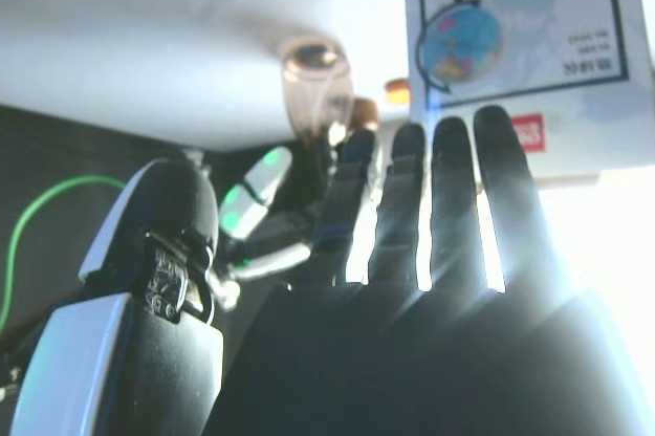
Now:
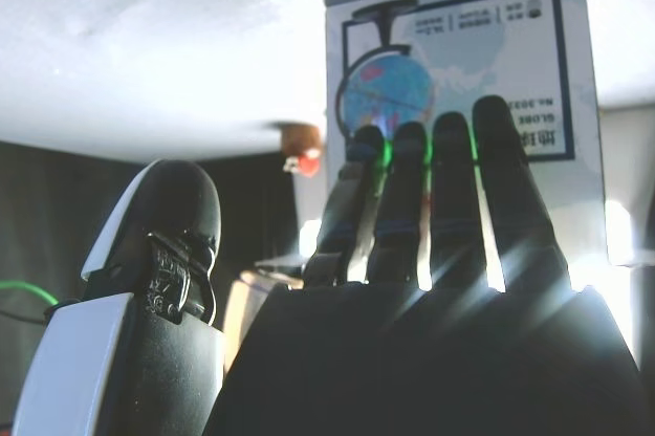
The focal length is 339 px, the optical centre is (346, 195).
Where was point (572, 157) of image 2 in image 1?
[626, 78]
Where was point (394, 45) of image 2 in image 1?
[466, 0]
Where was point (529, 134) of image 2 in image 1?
[588, 62]
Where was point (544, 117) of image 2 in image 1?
[600, 47]
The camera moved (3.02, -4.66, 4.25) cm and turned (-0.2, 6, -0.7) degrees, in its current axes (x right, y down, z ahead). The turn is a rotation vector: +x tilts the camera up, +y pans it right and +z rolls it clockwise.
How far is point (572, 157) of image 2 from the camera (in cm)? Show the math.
Match in image 1: (626, 78)
Lens distortion: small
Corrected for the turn = (626, 78) rotated by (0.2, -6, 0.7) degrees = (572, 88)
Disparity in y = 88 - 157 = -69 px
Pixels from centre = 88 - 195 = -107 px
Depth = (focal length * move down - pixels from centre * move ahead) / disparity = (339 * (-4.66) - (-107) * 4.25) / (-69) = (-1579.74 - (-454.75)) / (-69) = -1124.99 / (-69) = 16.3 cm
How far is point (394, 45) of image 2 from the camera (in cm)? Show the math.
Match in image 1: (466, 0)
Lens distortion: small
Corrected for the turn = (466, 0) rotated by (0.2, -6, 0.7) degrees = (430, 6)
Disparity in y = 6 - 45 = -39 px
Pixels from centre = 6 - 195 = -189 px
Depth = (focal length * move down - pixels from centre * move ahead) / disparity = (339 * (-4.66) - (-189) * 4.25) / (-39) = (-1579.74 - (-803.25)) / (-39) = -776.49 / (-39) = 19.9 cm
